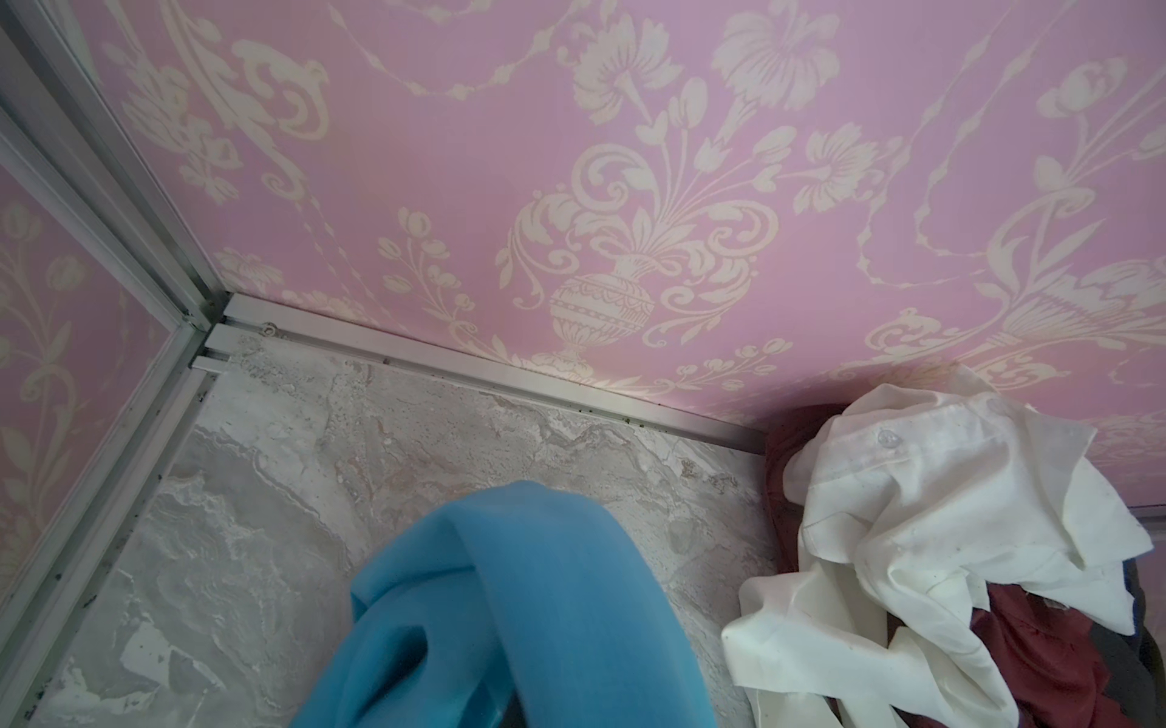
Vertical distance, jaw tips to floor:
26.6cm
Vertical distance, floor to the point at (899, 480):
15.4cm
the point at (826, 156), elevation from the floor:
27.7cm
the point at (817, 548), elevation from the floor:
6.2cm
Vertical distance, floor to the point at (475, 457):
0.0cm
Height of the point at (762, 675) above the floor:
4.2cm
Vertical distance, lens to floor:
36.7cm
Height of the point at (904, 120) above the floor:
30.4cm
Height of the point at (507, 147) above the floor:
21.5cm
